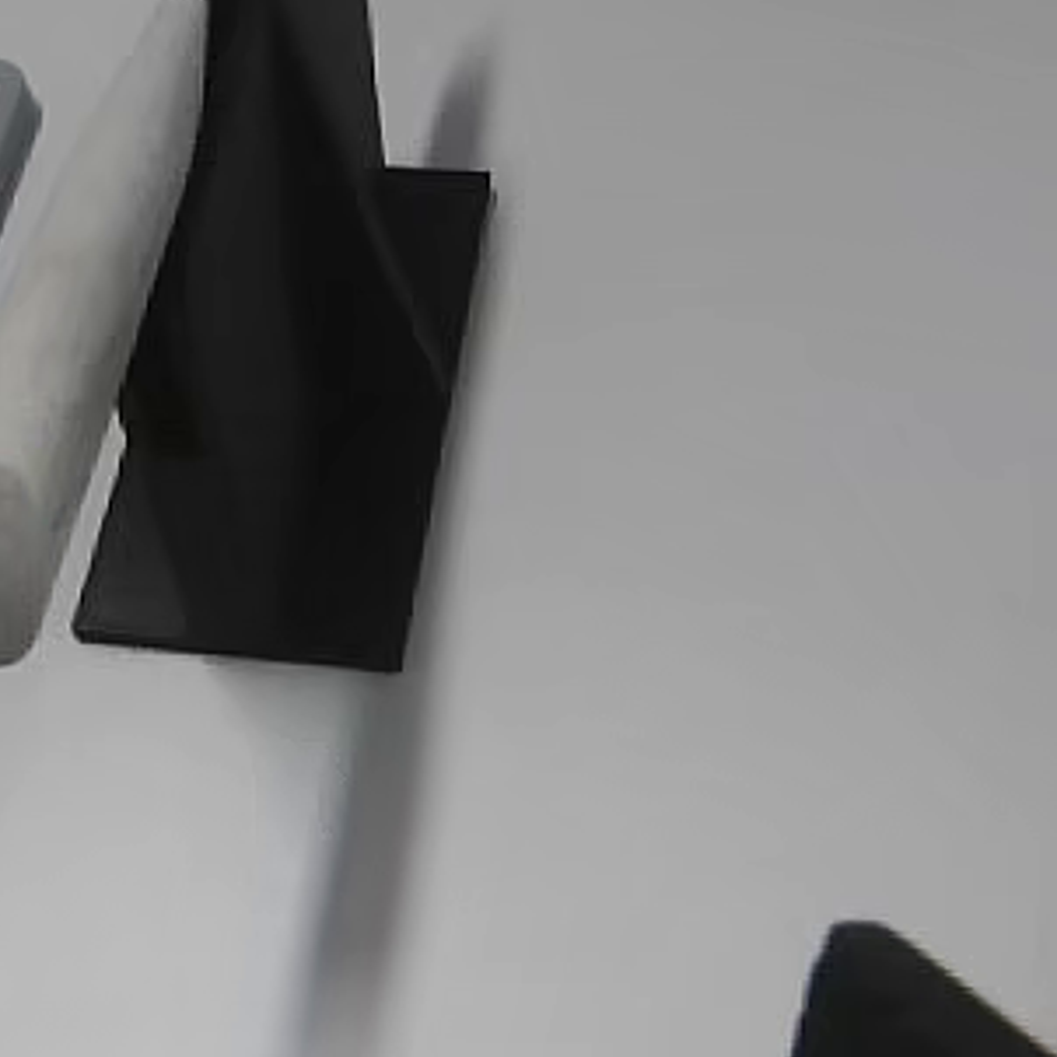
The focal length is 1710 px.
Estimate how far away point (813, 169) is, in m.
0.451
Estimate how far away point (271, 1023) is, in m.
0.348
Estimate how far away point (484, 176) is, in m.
0.454
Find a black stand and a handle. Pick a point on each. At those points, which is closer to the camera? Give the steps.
Black stand: pixel (292, 383), depth ≈ 37.5 cm
Handle: pixel (19, 460), depth ≈ 23.7 cm
Compare the depths: 23.7 < 37.5
Answer: handle
